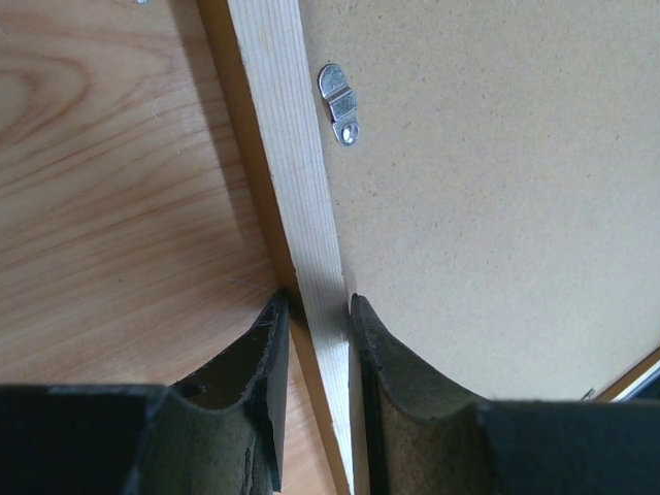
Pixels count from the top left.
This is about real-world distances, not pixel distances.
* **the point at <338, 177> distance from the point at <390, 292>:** 58mm
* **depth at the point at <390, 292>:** 177mm
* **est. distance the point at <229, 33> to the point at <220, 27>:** 3mm
